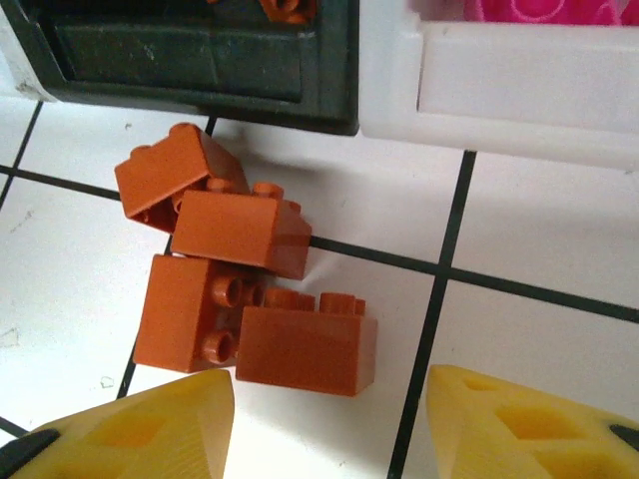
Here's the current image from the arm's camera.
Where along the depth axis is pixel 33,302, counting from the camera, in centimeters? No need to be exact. Pixel 33,302 sits about 17 cm away.
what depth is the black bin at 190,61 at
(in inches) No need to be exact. About 5 in from the camera.
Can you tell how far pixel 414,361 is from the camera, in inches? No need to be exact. Roughly 5 in.
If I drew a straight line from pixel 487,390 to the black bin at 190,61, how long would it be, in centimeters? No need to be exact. About 12 cm.
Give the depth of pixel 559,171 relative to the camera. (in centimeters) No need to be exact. 12 cm or so.
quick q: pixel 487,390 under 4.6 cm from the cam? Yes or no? no
